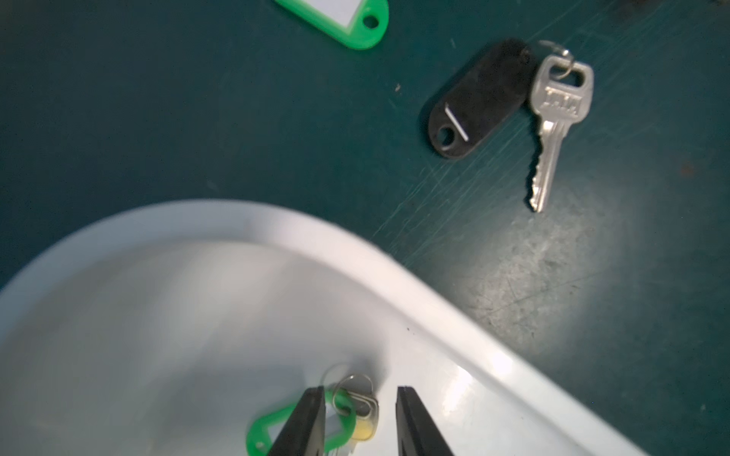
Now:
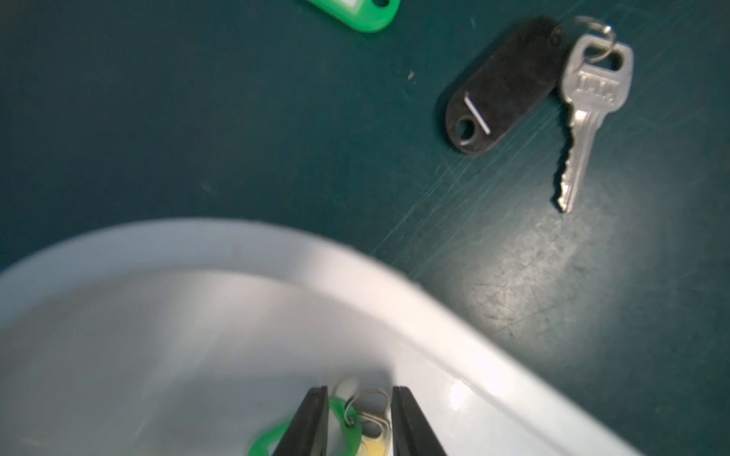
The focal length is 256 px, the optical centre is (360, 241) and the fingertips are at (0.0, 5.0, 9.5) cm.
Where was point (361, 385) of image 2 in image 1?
[352, 369]
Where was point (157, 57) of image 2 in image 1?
[169, 67]
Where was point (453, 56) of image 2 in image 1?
[435, 71]
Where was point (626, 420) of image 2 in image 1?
[598, 404]
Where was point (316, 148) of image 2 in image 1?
[312, 151]
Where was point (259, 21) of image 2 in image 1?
[262, 38]
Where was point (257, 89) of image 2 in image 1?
[259, 97]
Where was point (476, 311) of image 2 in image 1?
[457, 301]
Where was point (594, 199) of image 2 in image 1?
[563, 200]
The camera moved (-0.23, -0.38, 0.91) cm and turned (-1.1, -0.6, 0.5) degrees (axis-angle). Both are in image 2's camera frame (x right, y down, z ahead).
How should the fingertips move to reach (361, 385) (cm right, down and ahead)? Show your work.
Same point in image 1: (352, 369)
Lens distortion: small
Without the rotation = (352, 369) rotated by (1.1, 0.6, -0.5) degrees = (356, 363)
Shift in y = 363 − 385 = -22 px
Pixels from centre = 363 − 241 = 122 px
Depth = (focal length × move down − pixels from centre × move ahead) / shift = (256 × (-0.38) − 122 × 0.91) / (-22) = (-97.28 − 111.02) / (-22) = -208.3 / (-22) = 9.5 cm
Right of the camera ≈ 0.0 cm
Down from the camera ≈ 4.9 cm
Offset = (right, down, depth) − fingertips = (0.0, 4.9, 9.5) − (0.0, 5.0, 9.5) = (0.0, -0.1, 0.0) cm
Between the fingers? yes
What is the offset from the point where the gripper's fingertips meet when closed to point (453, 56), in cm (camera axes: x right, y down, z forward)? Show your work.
Same point in image 1: (435, 71)
Lens distortion: small
Without the rotation = (435, 71) rotated by (1.1, 0.6, -0.5) degrees = (437, 63)
Shift in x = 437 − 453 = -16 px
Pixels from centre = 437 − 360 = 77 px
Depth = (focal length × move right − pixels from centre × move ahead) / shift = (256 × (-0.23) − 77 × 0.91) / (-16) = (-58.88 − 70.07) / (-16) = -128.95 / (-16) = 8.1 cm
Right of the camera ≈ 2.9 cm
Down from the camera ≈ -5.5 cm
Offset = (right, down, depth) − fingertips = (2.9, -5.5, 8.1) − (0.0, 5.0, 9.5) = (2.9, -10.5, -1.4) cm
Between the fingers? no
